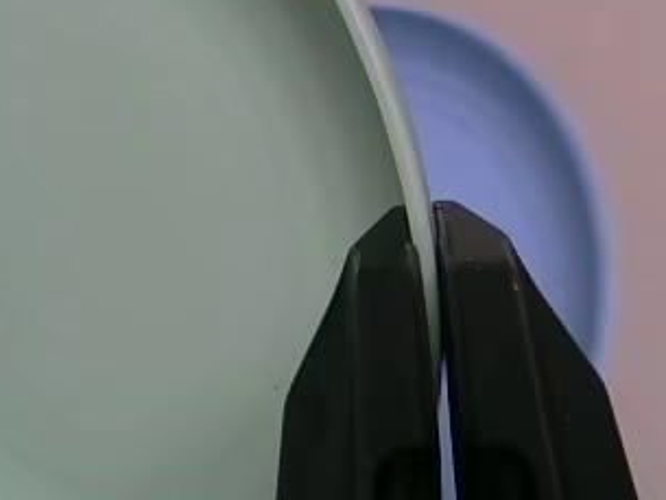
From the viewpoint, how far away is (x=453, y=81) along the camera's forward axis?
0.846ft

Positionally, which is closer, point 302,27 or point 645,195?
point 302,27

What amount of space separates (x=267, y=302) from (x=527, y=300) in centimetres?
5.8

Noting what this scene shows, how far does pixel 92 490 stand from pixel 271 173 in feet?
0.24

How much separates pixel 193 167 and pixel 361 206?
3.3cm

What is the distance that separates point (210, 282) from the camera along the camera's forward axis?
0.15 m

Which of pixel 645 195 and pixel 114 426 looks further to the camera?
pixel 645 195

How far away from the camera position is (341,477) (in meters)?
0.08

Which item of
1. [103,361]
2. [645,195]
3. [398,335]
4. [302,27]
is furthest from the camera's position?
[645,195]

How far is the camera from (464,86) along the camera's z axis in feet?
0.84

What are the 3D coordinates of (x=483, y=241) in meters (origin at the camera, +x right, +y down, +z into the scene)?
(0.019, -0.001, 0.108)

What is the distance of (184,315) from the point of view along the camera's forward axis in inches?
6.11

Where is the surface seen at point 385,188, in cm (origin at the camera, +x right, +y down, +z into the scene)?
(0.8, -0.9, 13.0)

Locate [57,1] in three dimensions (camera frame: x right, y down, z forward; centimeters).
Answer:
(-4.9, -4.5, 15.2)

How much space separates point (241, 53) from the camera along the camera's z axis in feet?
0.46

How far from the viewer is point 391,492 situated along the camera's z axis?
0.08m

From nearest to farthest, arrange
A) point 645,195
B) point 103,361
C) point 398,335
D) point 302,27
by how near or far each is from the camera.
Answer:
1. point 398,335
2. point 302,27
3. point 103,361
4. point 645,195

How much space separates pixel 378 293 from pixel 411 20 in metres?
0.18

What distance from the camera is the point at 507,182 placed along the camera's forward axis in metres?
0.24

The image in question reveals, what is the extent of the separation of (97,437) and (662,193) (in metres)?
0.15

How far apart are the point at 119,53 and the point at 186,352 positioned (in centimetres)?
5.4

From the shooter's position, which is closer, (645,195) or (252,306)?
(252,306)

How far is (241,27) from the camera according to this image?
0.456 feet
